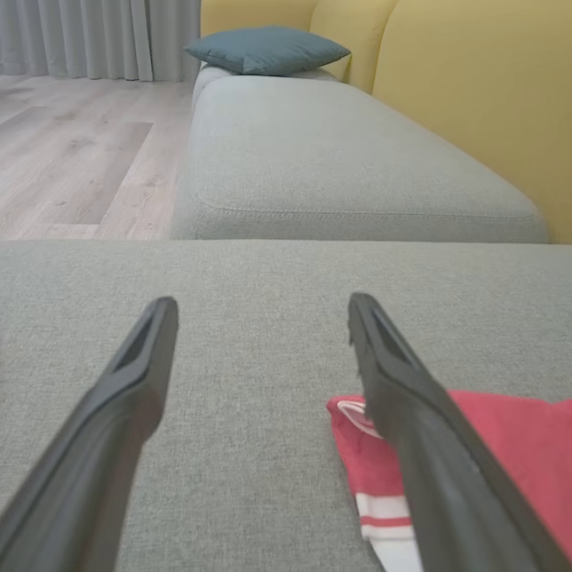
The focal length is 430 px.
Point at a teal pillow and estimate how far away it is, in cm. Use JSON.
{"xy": [274, 51], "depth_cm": 155.0}
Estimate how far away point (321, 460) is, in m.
0.21
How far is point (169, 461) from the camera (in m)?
0.21
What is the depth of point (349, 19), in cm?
176.6
